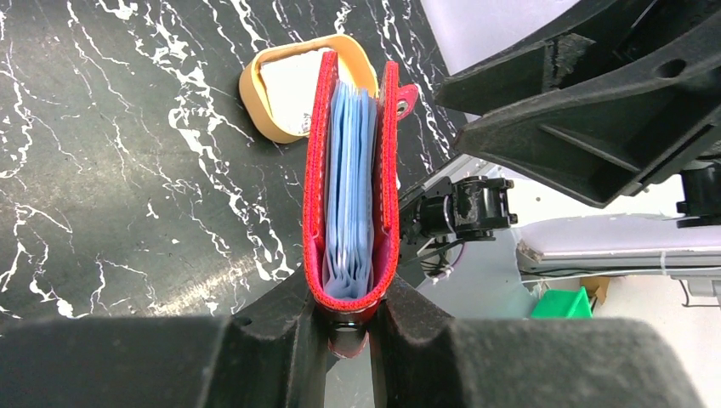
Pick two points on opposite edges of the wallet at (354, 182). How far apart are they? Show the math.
True size ≈ 6.1 cm
Endpoints: (339, 322), (365, 91)
Size in the image = √((365 − 339)² + (322 − 91)²) = 232 px
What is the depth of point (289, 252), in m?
0.431
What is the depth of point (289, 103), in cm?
44.3
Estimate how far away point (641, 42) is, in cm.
17.2
